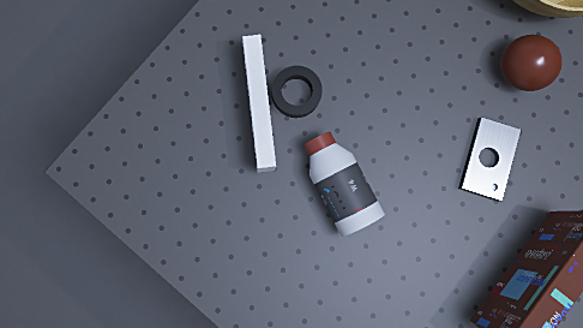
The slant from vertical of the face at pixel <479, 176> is 90 degrees.
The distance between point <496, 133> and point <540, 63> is 3 inches.
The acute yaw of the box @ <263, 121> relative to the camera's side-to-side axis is 83 degrees.
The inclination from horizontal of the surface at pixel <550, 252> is 90 degrees.
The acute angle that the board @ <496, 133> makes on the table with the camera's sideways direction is 72 degrees.
